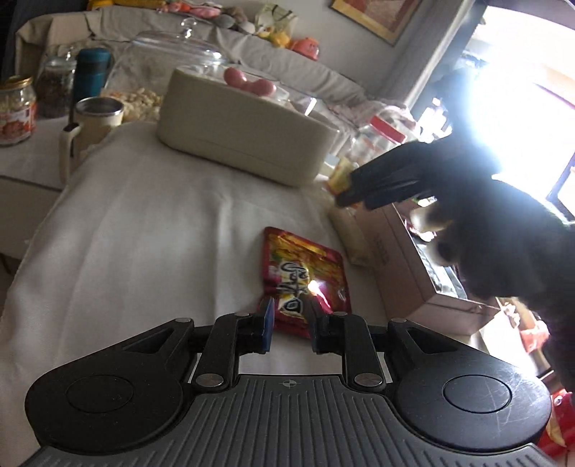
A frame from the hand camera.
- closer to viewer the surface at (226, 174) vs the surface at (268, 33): the surface at (226, 174)
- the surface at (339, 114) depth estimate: 1.67 metres
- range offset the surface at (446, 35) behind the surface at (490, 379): 1.34 metres
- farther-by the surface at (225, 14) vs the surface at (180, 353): 1.32 metres
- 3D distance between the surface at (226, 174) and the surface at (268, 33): 1.87 metres
